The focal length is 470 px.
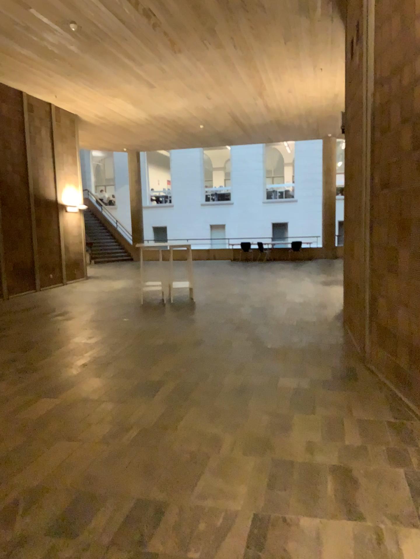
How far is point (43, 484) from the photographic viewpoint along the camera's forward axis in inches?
113

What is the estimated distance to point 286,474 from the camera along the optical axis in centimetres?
290

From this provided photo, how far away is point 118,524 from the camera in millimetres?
2465

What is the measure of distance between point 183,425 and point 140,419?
39cm

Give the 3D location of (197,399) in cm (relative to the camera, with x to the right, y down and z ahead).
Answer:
(-12, 108, 415)

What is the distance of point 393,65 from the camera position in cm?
388

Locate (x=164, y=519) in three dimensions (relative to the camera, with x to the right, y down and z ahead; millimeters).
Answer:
(-249, 1291, 2494)

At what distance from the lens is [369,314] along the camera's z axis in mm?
4785

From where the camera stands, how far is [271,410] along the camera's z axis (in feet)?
12.8

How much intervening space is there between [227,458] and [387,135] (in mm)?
3007

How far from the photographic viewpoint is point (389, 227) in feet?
13.8

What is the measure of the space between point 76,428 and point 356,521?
218 cm

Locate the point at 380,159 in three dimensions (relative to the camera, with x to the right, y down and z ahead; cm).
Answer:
(154, -108, 424)

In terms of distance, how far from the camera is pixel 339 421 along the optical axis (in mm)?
3641

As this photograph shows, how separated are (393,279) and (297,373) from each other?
1384 millimetres

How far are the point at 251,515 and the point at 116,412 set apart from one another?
1.73m

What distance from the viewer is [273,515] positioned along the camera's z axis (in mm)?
2508
